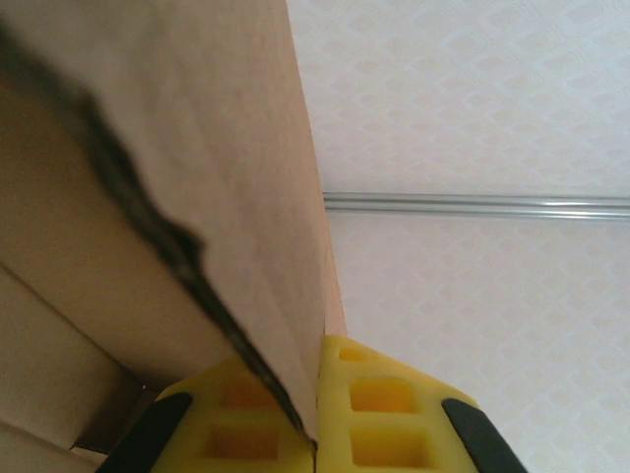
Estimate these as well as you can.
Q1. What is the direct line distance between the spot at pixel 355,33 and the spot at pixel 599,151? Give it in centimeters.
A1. Straight line: 41.8cm.

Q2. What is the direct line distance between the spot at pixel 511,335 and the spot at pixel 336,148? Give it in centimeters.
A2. Straight line: 45.7cm.

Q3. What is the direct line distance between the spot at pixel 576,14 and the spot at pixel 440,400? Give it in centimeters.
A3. Straight line: 44.8cm.

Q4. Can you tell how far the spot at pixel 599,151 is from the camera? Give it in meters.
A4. Maybe 0.569m.

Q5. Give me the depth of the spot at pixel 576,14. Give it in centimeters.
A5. Its depth is about 36.5cm.

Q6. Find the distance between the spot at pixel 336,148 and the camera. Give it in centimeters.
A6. Roughly 66.3cm from the viewpoint.

